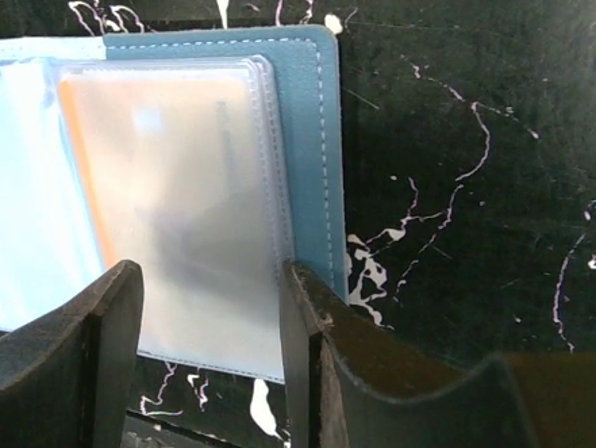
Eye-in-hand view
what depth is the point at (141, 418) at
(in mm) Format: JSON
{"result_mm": 224}
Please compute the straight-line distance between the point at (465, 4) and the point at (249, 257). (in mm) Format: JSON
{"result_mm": 78}
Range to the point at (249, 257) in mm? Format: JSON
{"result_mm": 154}
